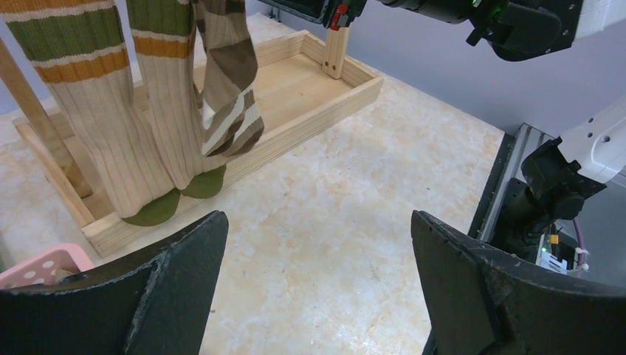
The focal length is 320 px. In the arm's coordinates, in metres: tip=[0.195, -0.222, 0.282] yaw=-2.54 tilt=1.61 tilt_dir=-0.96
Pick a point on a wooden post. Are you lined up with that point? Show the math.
Wooden post: at (35, 111)
Spot straight below the gripper: below the image
Error right in the image: about -0.280 m
Error up in the image: about 0.182 m
Image right, in the arm's axes = (cos(yaw), sin(yaw)) = (cos(-2.54), sin(-2.54)) = (-0.824, -0.566)
Image up, in the arm's axes = (-sin(yaw), cos(yaw)) = (0.566, -0.824)
Move = error right * image right + error up * image up = -0.280 * (-0.824, -0.566) + 0.182 * (0.566, -0.824) = (0.334, 0.009) m
Goal = tip + move = (0.195, -0.222) + (0.334, 0.009) = (0.529, -0.213) m
Distance to move = sqrt(0.334^2 + 0.009^2) = 0.334 m
Lined up (within 0.02 m)? 0.334 >= 0.02, so no
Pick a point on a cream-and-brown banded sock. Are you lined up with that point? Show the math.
Cream-and-brown banded sock: at (231, 116)
Spot straight below the gripper: below the image
Error right in the image: about -0.080 m
Error up in the image: about 0.184 m
Image right, in the arm's axes = (cos(yaw), sin(yaw)) = (cos(-2.54), sin(-2.54)) = (-0.824, -0.566)
Image up, in the arm's axes = (-sin(yaw), cos(yaw)) = (0.566, -0.824)
Move = error right * image right + error up * image up = -0.080 * (-0.824, -0.566) + 0.184 * (0.566, -0.824) = (0.170, -0.106) m
Goal = tip + move = (0.195, -0.222) + (0.170, -0.106) = (0.365, -0.328) m
Distance to move = sqrt(0.170^2 + (-0.106)^2) = 0.200 m
Lined up (within 0.02 m)? 0.200 >= 0.02, so no
